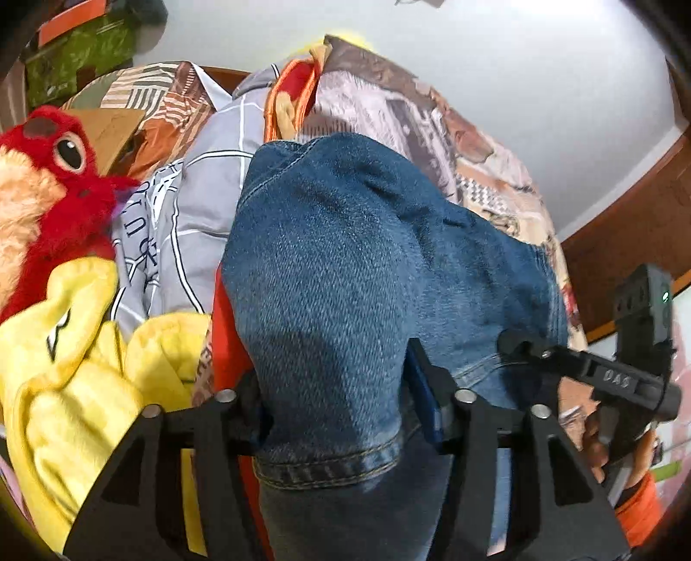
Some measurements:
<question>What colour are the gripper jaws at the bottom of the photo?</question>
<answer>Black.</answer>
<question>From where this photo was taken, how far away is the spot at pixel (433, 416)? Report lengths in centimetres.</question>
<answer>7.1 cm.</answer>
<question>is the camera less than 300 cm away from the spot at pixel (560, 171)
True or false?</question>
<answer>true</answer>
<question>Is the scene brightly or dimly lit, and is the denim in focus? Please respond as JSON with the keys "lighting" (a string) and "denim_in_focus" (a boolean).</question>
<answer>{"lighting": "bright", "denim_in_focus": true}</answer>
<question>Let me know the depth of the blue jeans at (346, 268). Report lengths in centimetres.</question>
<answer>9.5 cm from the camera.</answer>
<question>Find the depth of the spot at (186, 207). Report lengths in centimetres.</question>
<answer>20.0 cm or so.</answer>
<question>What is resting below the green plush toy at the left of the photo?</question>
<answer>The plush toy is red; a yellow cloth is below it.</answer>
